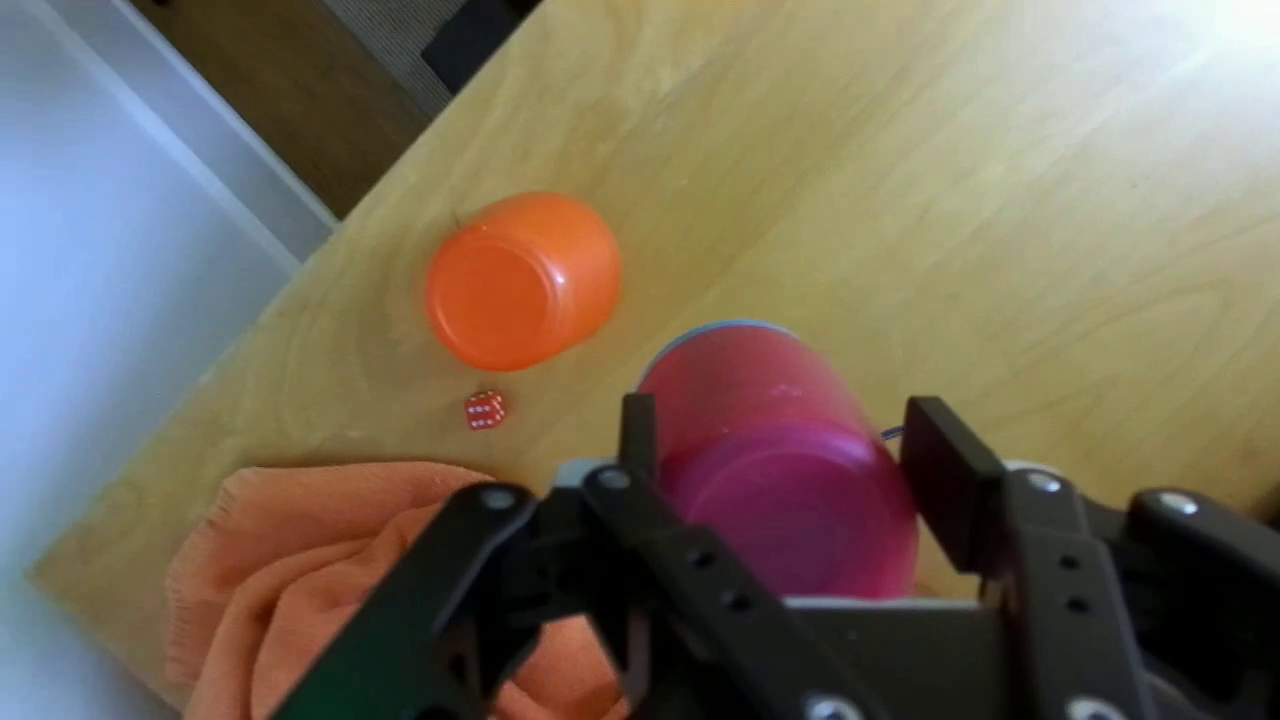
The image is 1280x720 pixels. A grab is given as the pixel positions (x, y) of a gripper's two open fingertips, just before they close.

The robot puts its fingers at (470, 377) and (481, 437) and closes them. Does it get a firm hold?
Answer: No

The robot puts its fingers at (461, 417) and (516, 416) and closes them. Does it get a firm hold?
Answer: Yes

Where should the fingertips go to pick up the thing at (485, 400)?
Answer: [[453, 409], [523, 404]]

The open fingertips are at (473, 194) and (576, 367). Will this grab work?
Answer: Yes

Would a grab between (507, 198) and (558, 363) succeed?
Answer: Yes

